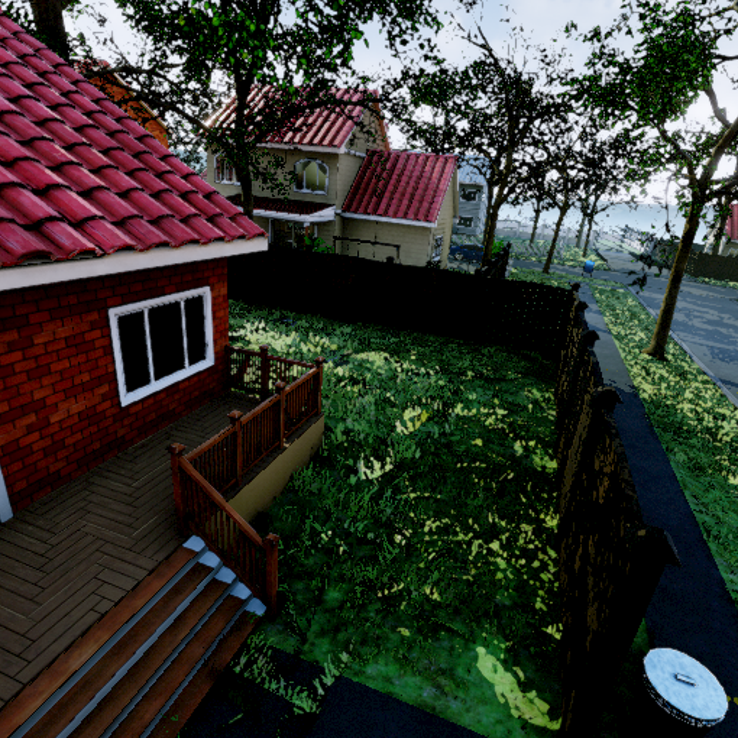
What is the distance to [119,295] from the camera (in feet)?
20.5

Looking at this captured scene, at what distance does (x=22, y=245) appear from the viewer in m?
4.41

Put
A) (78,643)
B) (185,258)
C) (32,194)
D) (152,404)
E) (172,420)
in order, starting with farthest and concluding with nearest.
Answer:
(172,420) > (152,404) > (185,258) > (32,194) > (78,643)

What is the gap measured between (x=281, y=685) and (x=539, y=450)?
680cm

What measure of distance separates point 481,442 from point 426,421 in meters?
1.33

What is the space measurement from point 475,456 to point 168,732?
6396 millimetres

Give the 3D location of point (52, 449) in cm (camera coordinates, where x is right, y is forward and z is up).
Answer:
(-386, 575, -99)

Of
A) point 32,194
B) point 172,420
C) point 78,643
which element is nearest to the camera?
point 78,643

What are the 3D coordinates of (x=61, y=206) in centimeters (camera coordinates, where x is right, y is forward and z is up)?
(-340, 529, 179)

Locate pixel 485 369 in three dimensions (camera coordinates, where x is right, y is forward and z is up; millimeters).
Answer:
(3367, 13215, -40)

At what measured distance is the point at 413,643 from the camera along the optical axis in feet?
16.7

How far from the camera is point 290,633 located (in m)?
5.01

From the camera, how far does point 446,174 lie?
82.5 feet

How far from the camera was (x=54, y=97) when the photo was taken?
6973mm

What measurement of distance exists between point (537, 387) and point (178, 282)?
379 inches

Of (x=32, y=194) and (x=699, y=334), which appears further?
(x=699, y=334)

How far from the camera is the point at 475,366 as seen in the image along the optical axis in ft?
44.3

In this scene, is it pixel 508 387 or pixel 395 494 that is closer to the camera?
pixel 395 494

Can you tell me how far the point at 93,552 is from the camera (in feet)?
16.4

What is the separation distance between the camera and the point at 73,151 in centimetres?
636

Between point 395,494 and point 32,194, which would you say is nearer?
point 32,194

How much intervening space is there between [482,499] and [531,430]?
327cm

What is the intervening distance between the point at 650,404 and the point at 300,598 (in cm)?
1123
